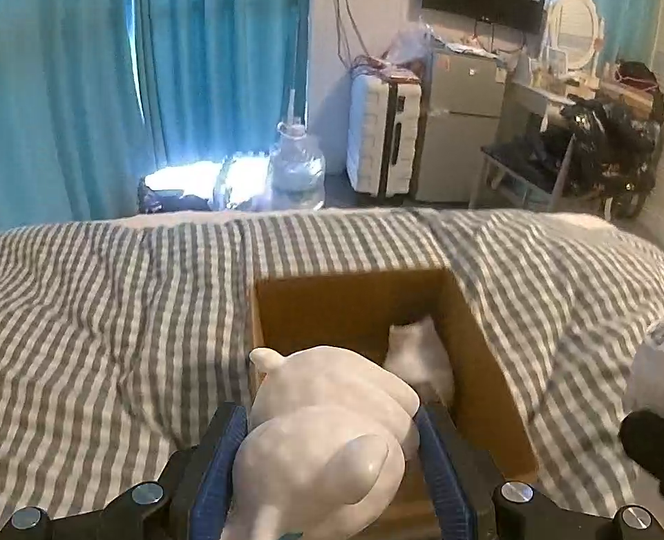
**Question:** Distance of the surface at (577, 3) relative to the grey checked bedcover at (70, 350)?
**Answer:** 278.1 cm

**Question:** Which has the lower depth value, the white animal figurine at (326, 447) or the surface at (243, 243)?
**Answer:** the white animal figurine at (326, 447)

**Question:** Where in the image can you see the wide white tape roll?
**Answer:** no wide white tape roll visible

